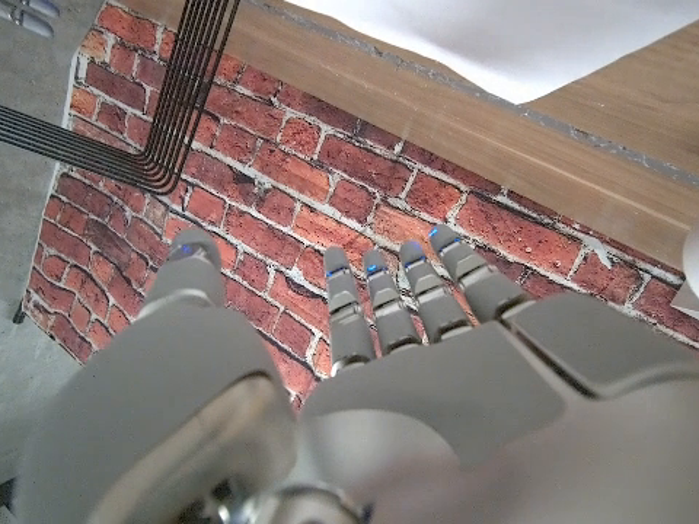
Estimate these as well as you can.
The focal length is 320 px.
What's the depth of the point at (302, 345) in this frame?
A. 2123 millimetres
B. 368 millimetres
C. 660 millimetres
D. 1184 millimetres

C

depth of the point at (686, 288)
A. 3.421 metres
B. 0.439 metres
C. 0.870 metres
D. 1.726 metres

B

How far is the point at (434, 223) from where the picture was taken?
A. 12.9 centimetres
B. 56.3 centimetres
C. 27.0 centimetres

B

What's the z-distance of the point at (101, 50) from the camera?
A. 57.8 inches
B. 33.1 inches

B

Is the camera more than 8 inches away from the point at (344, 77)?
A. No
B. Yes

B

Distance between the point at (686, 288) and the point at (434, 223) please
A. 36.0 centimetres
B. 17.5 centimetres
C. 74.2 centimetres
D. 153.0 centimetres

A

